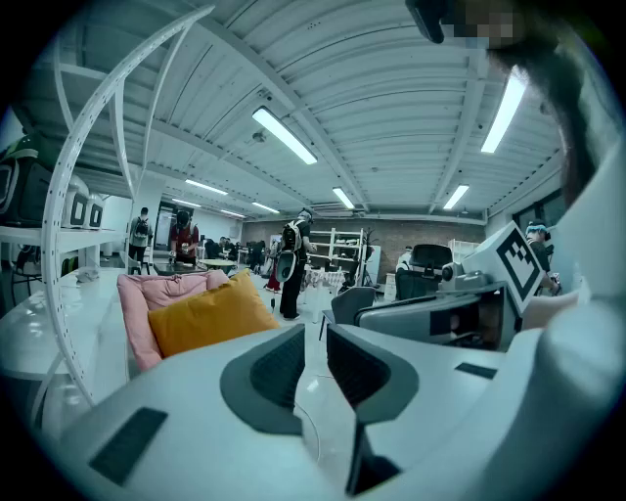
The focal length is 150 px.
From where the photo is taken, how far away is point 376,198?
392.7 centimetres

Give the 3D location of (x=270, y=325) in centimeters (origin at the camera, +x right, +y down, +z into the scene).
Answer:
(-18.9, 32.6, 60.6)

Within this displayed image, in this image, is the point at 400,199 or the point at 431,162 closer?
the point at 431,162

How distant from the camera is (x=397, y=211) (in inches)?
161.69

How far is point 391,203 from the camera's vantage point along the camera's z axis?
3.920m

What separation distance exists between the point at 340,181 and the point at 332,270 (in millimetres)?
2279

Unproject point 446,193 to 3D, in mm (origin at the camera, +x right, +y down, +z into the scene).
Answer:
(3128, -1387, 2635)

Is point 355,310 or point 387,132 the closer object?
point 355,310

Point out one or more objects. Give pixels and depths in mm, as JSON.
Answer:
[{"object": "orange cushion", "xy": [211, 315], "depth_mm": 505}]

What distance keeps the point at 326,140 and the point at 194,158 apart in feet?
9.975

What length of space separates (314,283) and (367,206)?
10.665 feet

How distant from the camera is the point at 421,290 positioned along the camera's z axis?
3.192 feet

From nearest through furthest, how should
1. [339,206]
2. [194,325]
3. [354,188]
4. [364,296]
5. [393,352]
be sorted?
[393,352], [194,325], [364,296], [354,188], [339,206]

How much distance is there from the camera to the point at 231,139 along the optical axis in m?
2.098

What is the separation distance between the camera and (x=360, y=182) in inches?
128.77

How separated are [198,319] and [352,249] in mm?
4408

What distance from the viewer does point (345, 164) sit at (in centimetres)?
259.0

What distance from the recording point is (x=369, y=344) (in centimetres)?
6.7
